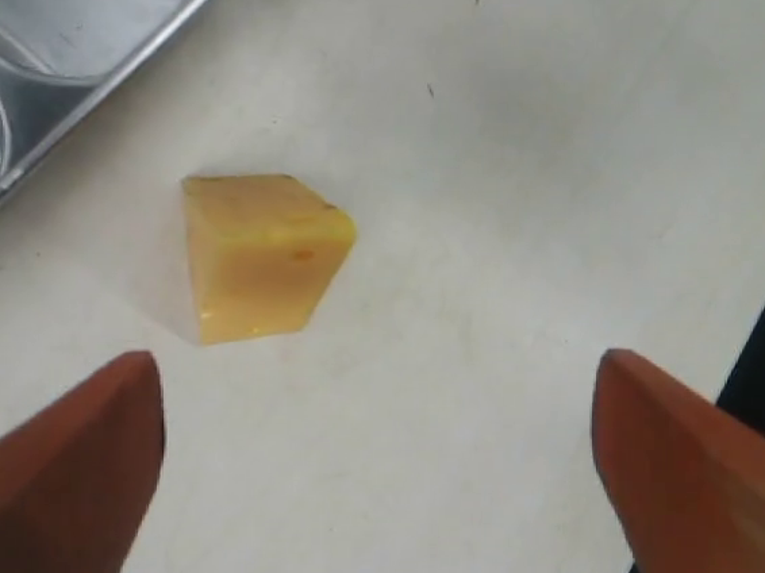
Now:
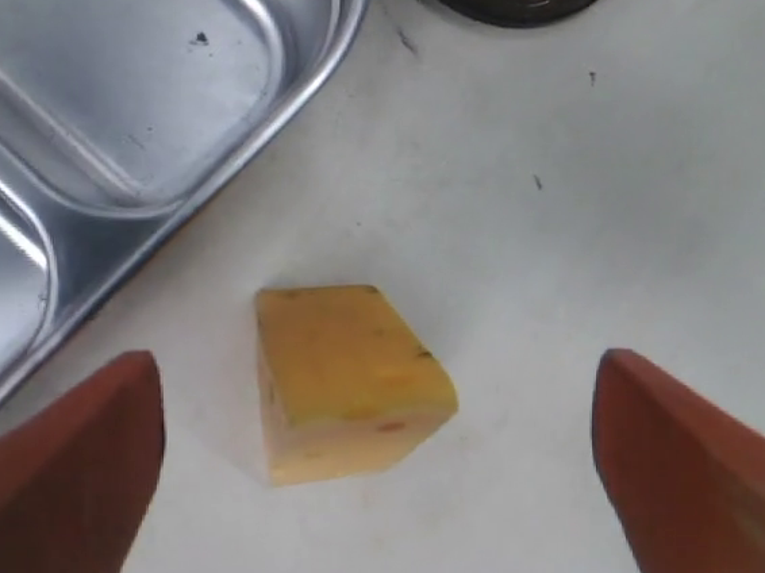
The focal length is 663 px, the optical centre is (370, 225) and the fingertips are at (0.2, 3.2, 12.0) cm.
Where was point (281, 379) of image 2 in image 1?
[209, 217]
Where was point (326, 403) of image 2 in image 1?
[248, 232]
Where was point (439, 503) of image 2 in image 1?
[345, 357]
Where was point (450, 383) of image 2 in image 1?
[351, 222]
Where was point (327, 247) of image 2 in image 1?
[246, 141]
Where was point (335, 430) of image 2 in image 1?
[256, 253]
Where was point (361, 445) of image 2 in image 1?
[278, 279]
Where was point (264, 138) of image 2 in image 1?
[185, 16]
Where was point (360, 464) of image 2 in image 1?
[277, 313]
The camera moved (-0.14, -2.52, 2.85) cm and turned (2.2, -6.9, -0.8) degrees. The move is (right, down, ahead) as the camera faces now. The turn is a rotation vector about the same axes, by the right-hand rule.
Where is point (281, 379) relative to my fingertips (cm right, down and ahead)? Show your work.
Same point in image 1: (209, 217)
Lens distortion: small
With the camera's turn undone = (209, 217) rotated by (-2.2, 6.9, 0.8) degrees = (291, 241)
Disparity in y = 241 − 379 = -138 px
Pixels from centre = 241 − 225 = 16 px
Depth = (focal length × move down − pixels from centre × move ahead) / disparity = (663 × (-2.52) − 16 × 2.85) / (-138) = (-1670.76 − 45.6) / (-138) = -1716.36 / (-138) = 12.4 cm
Right of the camera = (x − centre x) × depth / focal length = (281 − 370) × 12.4 / 663 = -1.7 cm
Down from the camera = (y − centre y) × depth / focal length = (379 − 225) × 12.4 / 663 = 2.9 cm
From the fingertips = (right, down, depth) − fingertips = (-1.7, 2.9, 12.4) − (0.2, 3.2, 12.0) = (-1.9, -0.3, 0.4) cm
Between the fingers? maybe
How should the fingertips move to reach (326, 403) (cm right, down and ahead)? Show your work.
Same point in image 1: (248, 232)
Lens distortion: small
With the camera's turn undone = (248, 232) rotated by (-2.2, 6.9, 0.8) degrees = (329, 256)
Disparity in y = 256 − 403 = -147 px
Pixels from centre = 256 − 225 = 31 px
Depth = (focal length × move down − pixels from centre × move ahead) / disparity = (663 × (-2.52) − 31 × 2.85) / (-147) = (-1670.76 − 88.35) / (-147) = -1759.11 / (-147) = 12.0 cm
Right of the camera = (x − centre x) × depth / focal length = (326 − 370) × 12.0 / 663 = -0.8 cm
Down from the camera = (y − centre y) × depth / focal length = (403 − 225) × 12.0 / 663 = 3.2 cm
From the fingertips = (right, down, depth) − fingertips = (-0.8, 3.2, 12.0) − (0.2, 3.2, 12.0) = (-1.0, 0.0, 0.0) cm
Between the fingers? yes
